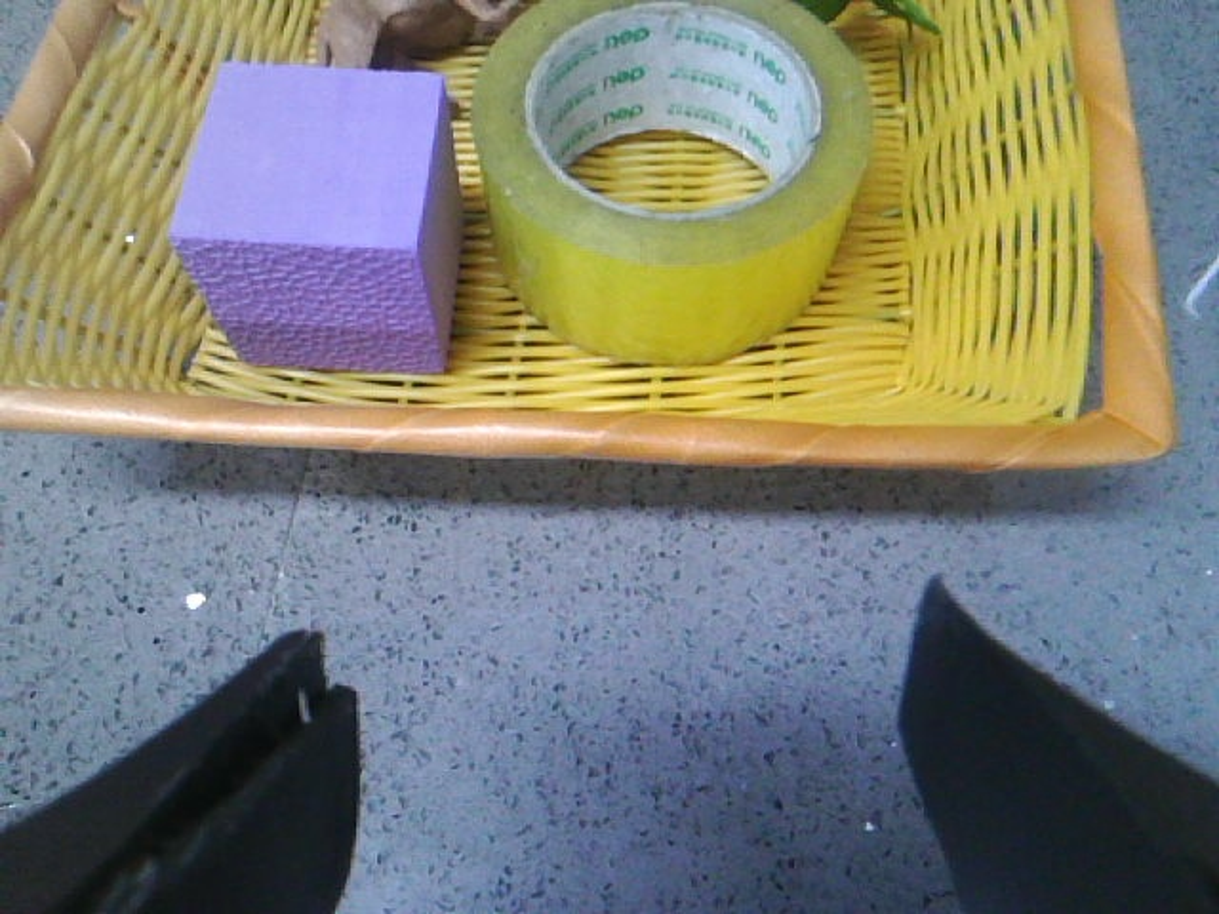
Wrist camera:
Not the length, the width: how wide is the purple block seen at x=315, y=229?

Roughly 8.0 cm

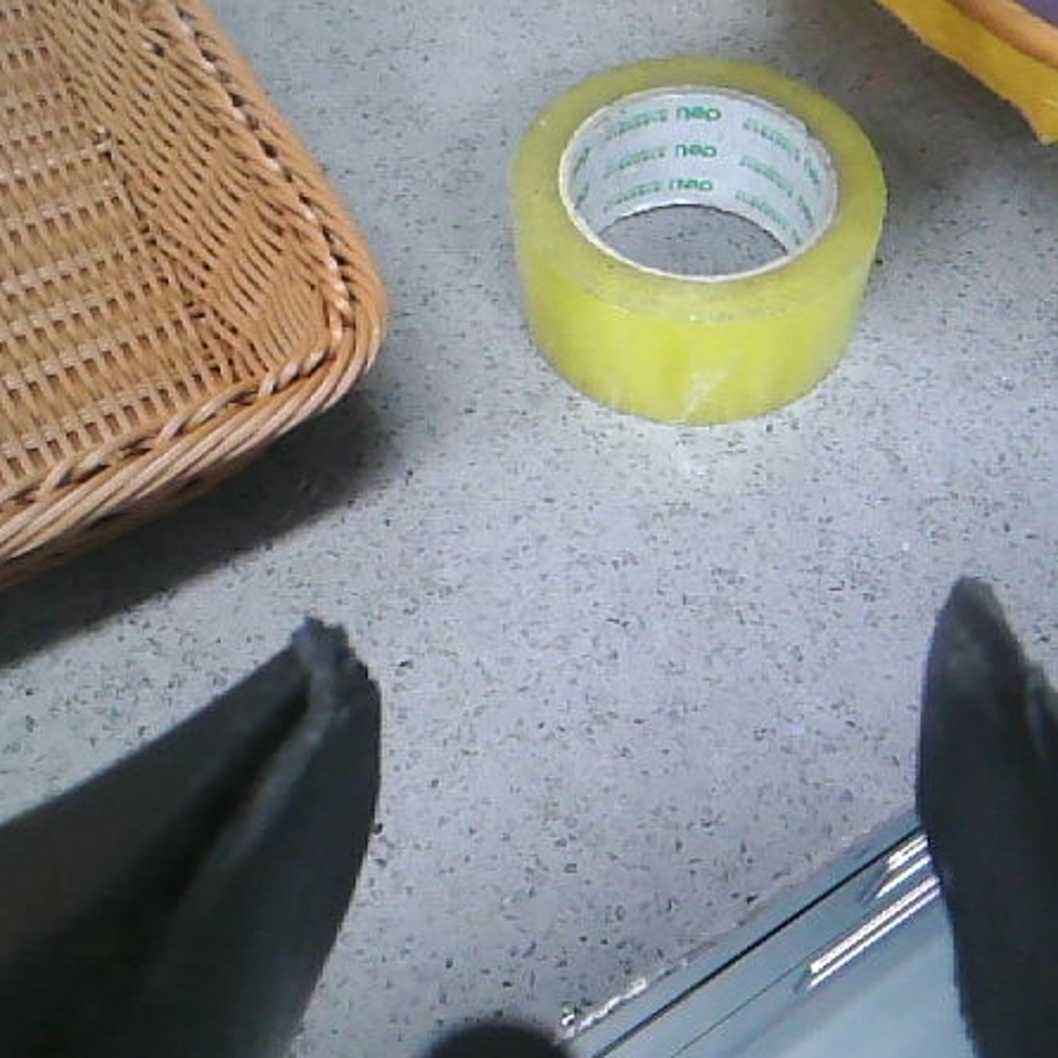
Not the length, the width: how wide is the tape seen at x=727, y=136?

Roughly 10.2 cm

